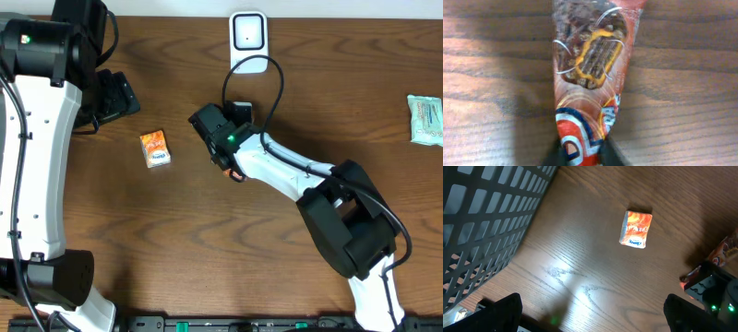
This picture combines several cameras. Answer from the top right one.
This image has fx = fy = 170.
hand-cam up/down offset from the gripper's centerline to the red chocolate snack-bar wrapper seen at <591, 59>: Up by 50 millimetres.
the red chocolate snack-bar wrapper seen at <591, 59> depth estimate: 77 millimetres.
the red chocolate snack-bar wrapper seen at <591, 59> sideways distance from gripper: Right by 6 millimetres.
